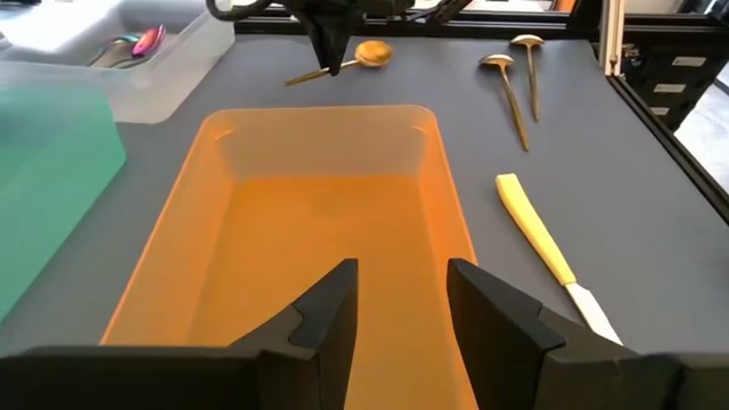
From the camera's viewpoint, the farther of pixel (166, 303) and pixel (710, 188) is pixel (710, 188).
The estimated depth of pixel (267, 227) from the camera is 30.4 centimetres.
Pixel (442, 279) and pixel (522, 223) are 8.8 centimetres apart.
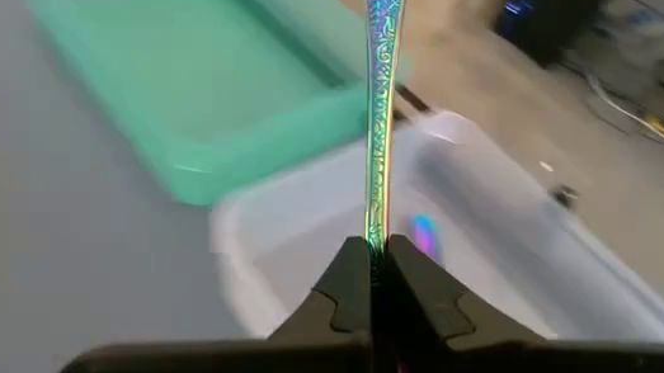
From the camera's viewpoint, the farther of pixel (264, 296) and pixel (456, 259) is pixel (456, 259).
The estimated depth of pixel (234, 108) from the camera is 31.6 centimetres.
Pixel (456, 259) and pixel (234, 108) are 19.7 centimetres apart.
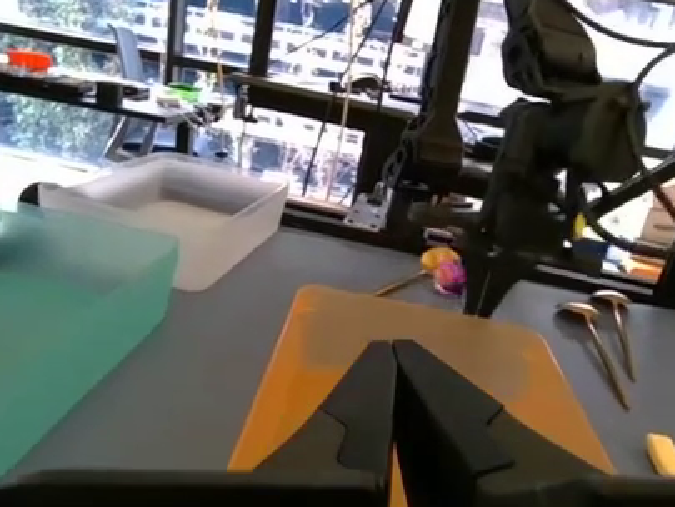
From the camera's viewpoint, the farther of pixel (652, 29) and pixel (85, 384) is pixel (652, 29).
The estimated depth of pixel (544, 292) from the camera is 68.0 centimetres.
Pixel (85, 384) and pixel (652, 29) are 364.4 centimetres apart.
